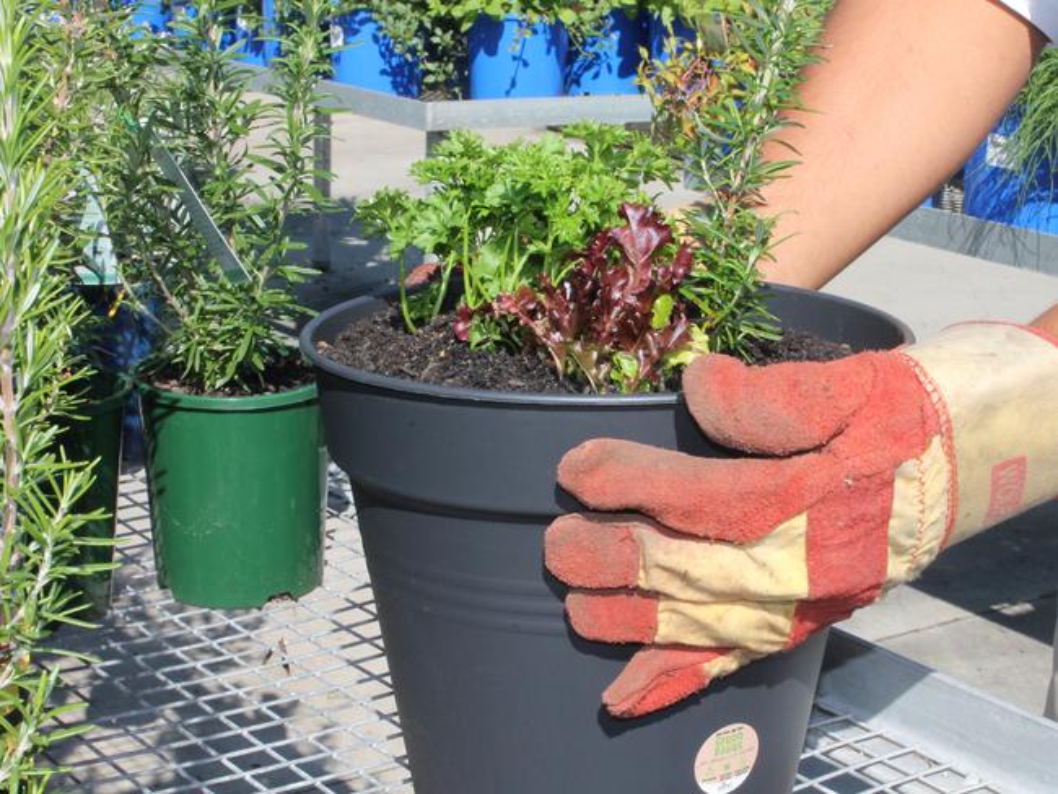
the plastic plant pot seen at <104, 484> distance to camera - 1.4 m
